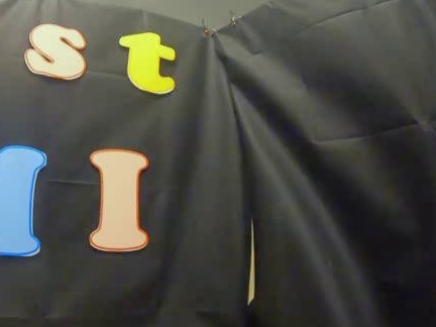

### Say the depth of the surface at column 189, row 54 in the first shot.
109.0 cm

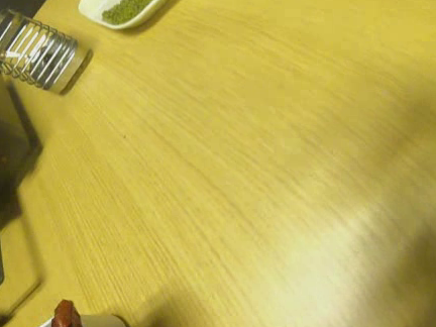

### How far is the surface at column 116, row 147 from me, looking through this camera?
24.1 cm

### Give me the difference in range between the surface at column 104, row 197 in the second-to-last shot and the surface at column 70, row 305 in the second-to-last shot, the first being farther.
12.5 cm

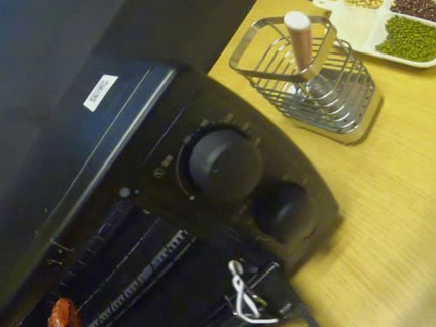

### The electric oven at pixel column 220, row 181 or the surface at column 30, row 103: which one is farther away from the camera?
the surface at column 30, row 103

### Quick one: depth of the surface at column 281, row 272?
22.5 cm

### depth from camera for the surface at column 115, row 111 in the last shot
15.8 cm

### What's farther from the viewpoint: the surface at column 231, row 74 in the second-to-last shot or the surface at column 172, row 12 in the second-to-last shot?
the surface at column 172, row 12 in the second-to-last shot

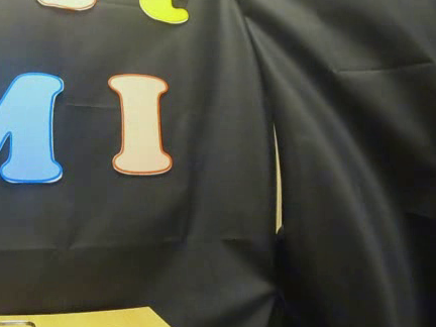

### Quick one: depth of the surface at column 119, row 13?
78.7 cm

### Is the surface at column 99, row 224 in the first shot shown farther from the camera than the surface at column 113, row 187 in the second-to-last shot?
yes

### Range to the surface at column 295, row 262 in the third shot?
24.8 cm

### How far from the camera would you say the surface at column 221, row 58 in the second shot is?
21.6 cm

